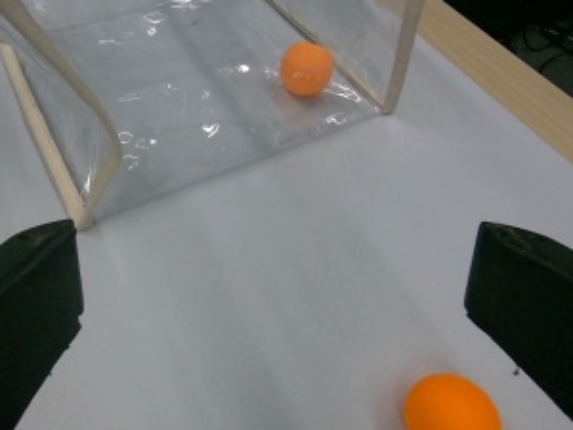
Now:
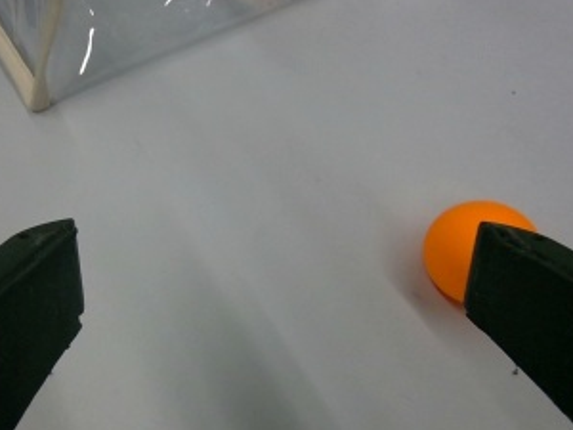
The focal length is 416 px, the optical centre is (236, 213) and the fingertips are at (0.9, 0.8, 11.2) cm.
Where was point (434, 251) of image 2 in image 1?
[414, 413]
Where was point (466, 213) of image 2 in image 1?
[444, 385]
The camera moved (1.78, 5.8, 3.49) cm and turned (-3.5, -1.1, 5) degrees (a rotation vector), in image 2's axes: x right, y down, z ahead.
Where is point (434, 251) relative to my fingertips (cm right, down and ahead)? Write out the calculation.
In image 1: (414, 413)
Lens distortion: small
Without the rotation = (414, 413) rotated by (3.5, 1.1, -5) degrees = (434, 368)
Parallax in y = 368 − 251 = 117 px
Pixels from centre = 368 − 213 = 155 px
Depth = (focal length × move down − pixels from centre × move ahead) ÷ parallax = (416 × 5.8 − 155 × 3.49) ÷ 117 = (2412.8 − 540.95) ÷ 117 = 1871.85 ÷ 117 = 16.0 cm
Right of the camera = (x − centre x) × depth ÷ focal length = (434 − 236) × 16.0 ÷ 416 = 7.6 cm
Down from the camera = (y − centre y) × depth ÷ focal length = (251 − 213) × 16.0 ÷ 416 = 1.5 cm
From the fingertips = (right, down, depth) − fingertips = (7.6, 1.5, 16.0) − (0.9, 0.8, 11.2) = (6.7, 0.7, 4.8) cm
Between the fingers? no
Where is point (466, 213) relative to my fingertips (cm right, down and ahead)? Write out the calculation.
In image 1: (444, 385)
Lens distortion: small
Without the rotation = (444, 385) rotated by (3.5, 1.1, -5) degrees = (462, 339)
Parallax in y = 339 − 213 = 126 px
Pixels from centre = 339 − 213 = 126 px
Depth = (focal length × move down − pixels from centre × move ahead) ÷ parallax = (416 × 5.8 − 126 × 3.49) ÷ 126 = (2412.8 − 439.74) ÷ 126 = 1973.06 ÷ 126 = 15.7 cm
Right of the camera = (x − centre x) × depth ÷ focal length = (466 − 236) × 15.7 ÷ 416 = 8.7 cm
Down from the camera = (y − centre y) × depth ÷ focal length = (213 − 213) × 15.7 ÷ 416 = 0.0 cm
From the fingertips = (right, down, depth) − fingertips = (8.7, 0.0, 15.7) − (0.9, 0.8, 11.2) = (7.8, -0.8, 4.5) cm
Between the fingers? no
